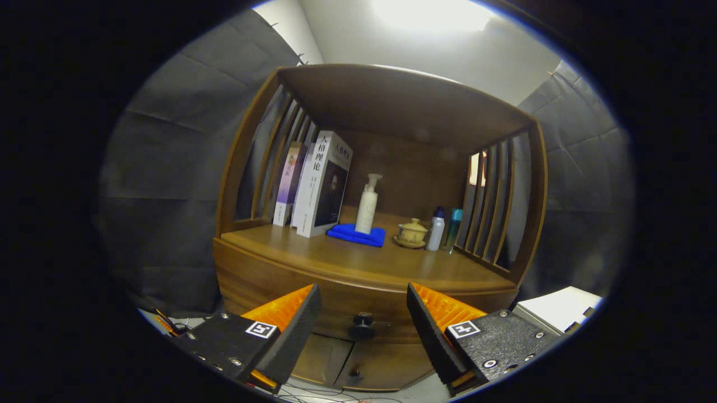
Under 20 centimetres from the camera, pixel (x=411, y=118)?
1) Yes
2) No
2)
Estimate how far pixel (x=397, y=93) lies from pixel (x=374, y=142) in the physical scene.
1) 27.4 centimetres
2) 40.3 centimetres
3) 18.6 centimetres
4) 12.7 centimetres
1)
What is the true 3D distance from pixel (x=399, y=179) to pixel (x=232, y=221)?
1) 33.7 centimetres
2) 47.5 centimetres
2)
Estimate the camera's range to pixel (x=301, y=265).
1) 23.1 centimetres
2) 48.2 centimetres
1)
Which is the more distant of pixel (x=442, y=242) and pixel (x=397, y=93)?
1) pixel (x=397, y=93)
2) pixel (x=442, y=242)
2)
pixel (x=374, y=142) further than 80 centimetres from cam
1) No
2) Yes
1)
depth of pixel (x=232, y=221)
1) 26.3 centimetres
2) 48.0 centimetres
1)
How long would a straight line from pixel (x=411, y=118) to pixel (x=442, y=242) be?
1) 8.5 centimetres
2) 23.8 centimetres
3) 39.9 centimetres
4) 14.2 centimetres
3)
